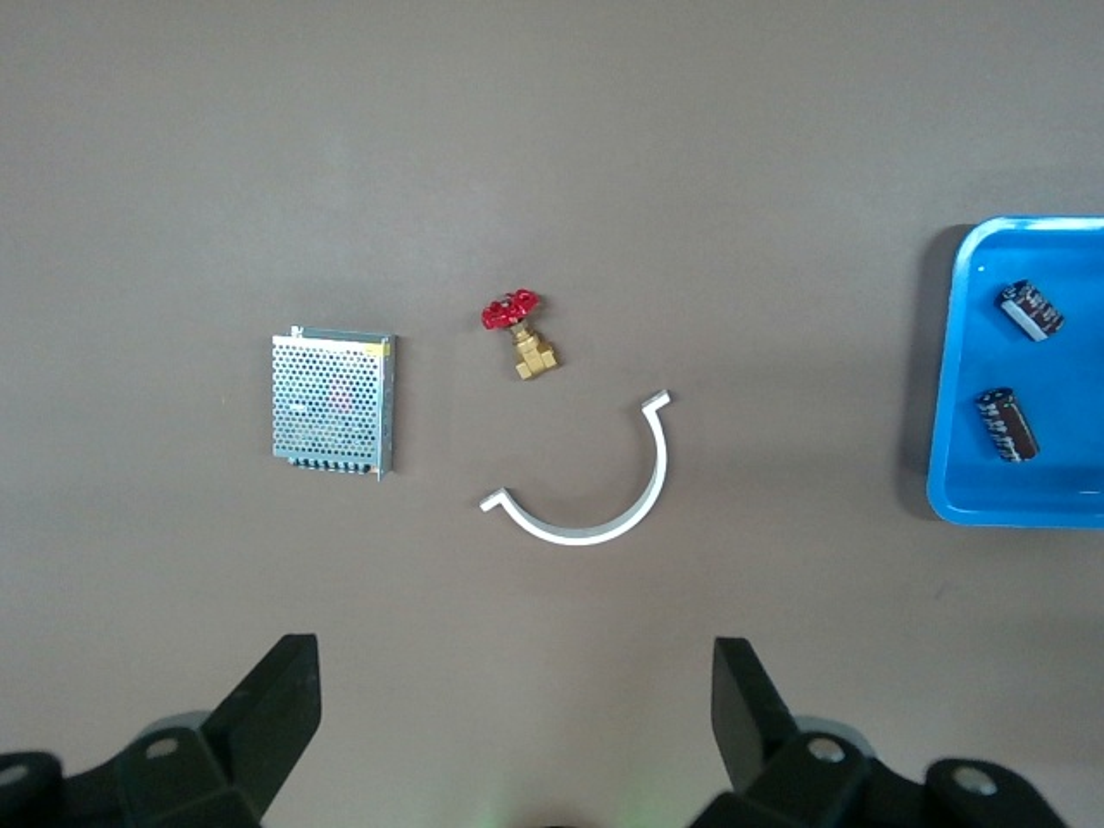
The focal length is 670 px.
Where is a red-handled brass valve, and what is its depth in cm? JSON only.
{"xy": [508, 314], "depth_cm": 56.4}
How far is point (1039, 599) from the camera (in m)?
0.629
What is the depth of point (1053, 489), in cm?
60.6
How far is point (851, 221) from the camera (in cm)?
57.3
